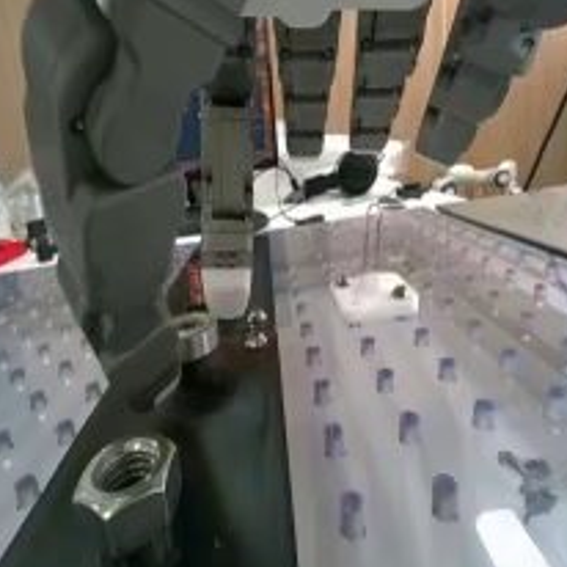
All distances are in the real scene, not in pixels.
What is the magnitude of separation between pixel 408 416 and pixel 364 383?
0.077ft

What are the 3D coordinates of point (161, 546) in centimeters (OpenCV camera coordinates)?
(-2.5, 4.0, 7.6)

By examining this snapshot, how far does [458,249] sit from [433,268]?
0.04 metres

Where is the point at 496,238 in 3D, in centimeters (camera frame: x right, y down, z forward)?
(15.7, -2.5, 27.7)

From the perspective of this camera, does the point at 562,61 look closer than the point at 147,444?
No

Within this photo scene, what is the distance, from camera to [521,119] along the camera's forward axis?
8.402 ft

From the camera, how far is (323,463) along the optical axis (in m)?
0.11

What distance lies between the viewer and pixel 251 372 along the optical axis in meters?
0.14

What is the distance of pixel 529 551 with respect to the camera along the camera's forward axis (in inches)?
3.21

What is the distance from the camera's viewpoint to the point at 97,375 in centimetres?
17.4

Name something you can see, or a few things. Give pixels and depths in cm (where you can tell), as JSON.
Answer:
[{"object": "dark plate", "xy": [240, 444], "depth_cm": 10.8}, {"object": "white block", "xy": [372, 298], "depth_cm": 19.2}, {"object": "large hex nut", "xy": [127, 485]}, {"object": "bearing", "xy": [199, 337], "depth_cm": 13.5}]

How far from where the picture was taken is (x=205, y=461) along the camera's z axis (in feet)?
0.34

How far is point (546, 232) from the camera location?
281 millimetres

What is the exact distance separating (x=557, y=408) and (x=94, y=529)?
0.426 ft

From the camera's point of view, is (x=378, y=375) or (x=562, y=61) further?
(x=562, y=61)

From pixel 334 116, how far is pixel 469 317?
2.36m

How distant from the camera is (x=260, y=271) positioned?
0.25 metres

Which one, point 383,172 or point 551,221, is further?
point 383,172
